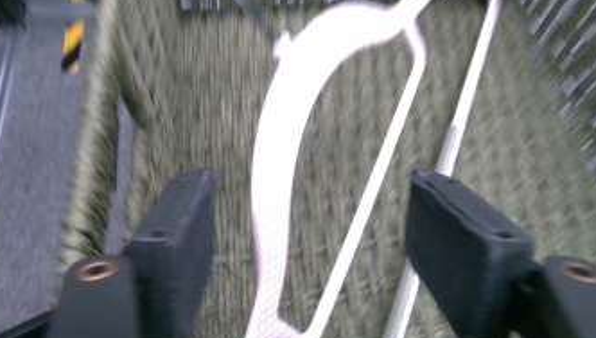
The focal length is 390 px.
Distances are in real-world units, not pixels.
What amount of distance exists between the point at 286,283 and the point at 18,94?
1180 millimetres

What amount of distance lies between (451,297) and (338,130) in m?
0.17

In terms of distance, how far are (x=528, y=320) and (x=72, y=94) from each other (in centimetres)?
120.1

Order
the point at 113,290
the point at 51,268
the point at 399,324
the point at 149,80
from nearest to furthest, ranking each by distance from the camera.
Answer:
the point at 113,290 < the point at 149,80 < the point at 399,324 < the point at 51,268

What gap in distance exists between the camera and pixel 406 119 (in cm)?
25.0

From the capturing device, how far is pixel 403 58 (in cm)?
27.2

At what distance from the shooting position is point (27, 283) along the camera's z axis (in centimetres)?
81.7

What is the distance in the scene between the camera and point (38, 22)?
116.0 centimetres

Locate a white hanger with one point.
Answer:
(311, 141)

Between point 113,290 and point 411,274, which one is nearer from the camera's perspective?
point 113,290

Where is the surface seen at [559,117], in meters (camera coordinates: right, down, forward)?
(0.165, -0.032, 0.260)

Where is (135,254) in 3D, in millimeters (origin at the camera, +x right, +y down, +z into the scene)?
(-29, 15, 67)

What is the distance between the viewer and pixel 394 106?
0.25 meters

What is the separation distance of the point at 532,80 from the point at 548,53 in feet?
0.08

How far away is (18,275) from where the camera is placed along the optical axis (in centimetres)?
82.3

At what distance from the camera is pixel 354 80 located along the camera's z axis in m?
0.26

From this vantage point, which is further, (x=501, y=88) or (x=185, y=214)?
(x=501, y=88)

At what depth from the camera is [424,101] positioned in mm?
257
